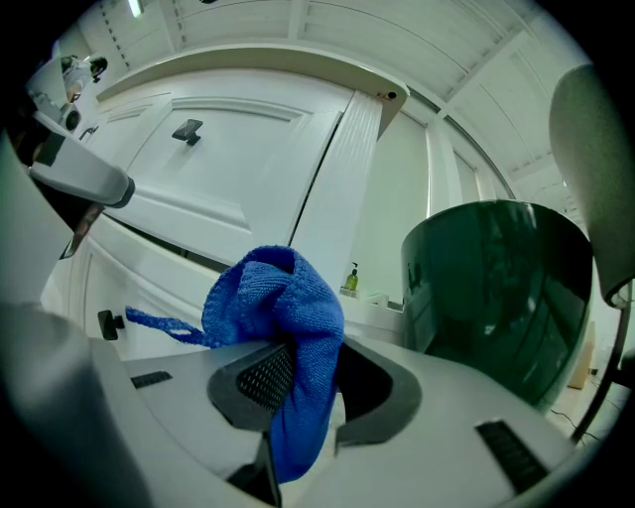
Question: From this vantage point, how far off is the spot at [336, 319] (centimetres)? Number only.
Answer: 8.3

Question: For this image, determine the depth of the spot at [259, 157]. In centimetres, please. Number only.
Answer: 12.6

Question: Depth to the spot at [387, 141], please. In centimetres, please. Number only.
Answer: 111.4

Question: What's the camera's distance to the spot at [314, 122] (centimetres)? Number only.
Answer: 13.9

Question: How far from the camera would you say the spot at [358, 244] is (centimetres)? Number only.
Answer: 89.2

